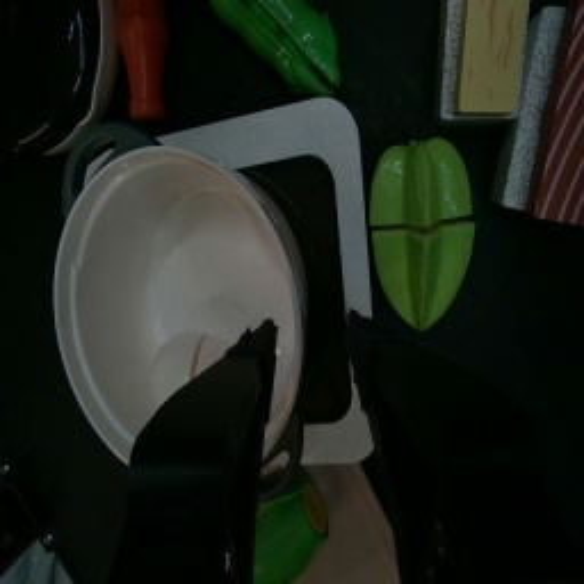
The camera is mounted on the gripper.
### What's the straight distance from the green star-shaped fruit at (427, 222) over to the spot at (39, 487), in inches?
10.9 in.

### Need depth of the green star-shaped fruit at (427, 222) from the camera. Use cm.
14.2 cm.

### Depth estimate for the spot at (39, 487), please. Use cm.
24.4 cm.

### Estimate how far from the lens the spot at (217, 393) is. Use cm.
9.0 cm.

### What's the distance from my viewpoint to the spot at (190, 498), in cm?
7.0 cm.

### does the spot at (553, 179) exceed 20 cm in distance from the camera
Nope.

